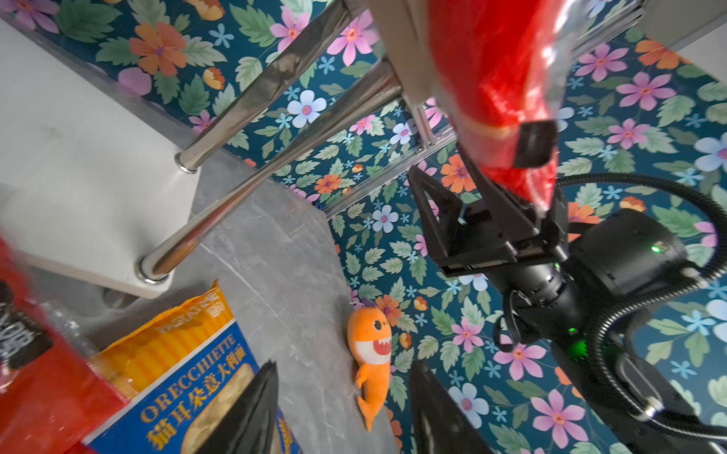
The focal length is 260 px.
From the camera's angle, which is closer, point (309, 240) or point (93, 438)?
point (93, 438)

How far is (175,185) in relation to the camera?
1.004 ft

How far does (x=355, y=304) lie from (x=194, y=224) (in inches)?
26.08

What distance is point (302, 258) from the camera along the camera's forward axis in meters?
0.62

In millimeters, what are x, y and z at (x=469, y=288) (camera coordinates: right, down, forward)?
(274, 152, 693)

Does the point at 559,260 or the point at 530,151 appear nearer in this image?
the point at 530,151

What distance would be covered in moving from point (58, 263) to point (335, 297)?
530 millimetres

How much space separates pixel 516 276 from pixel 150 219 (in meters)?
0.35

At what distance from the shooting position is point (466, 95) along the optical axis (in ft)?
0.29

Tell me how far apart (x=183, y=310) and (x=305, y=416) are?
25.7 centimetres

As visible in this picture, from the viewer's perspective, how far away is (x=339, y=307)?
0.66 meters

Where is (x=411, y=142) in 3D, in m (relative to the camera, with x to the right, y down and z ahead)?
(0.144, -0.242, 0.804)

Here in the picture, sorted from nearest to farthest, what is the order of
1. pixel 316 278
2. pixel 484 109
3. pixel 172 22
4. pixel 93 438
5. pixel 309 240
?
pixel 484 109 < pixel 93 438 < pixel 172 22 < pixel 316 278 < pixel 309 240

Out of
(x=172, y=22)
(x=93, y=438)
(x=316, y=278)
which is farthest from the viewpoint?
(x=316, y=278)

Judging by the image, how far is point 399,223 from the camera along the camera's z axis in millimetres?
821

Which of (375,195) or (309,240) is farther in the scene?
(375,195)

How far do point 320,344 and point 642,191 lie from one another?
2.460ft

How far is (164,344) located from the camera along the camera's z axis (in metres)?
0.24

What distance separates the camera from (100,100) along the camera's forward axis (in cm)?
26.7

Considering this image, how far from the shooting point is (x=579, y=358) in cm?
23.0

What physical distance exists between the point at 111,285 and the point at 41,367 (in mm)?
75

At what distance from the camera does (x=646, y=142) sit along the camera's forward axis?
61.5 cm

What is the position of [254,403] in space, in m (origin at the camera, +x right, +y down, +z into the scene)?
(-0.034, 0.052, 0.079)
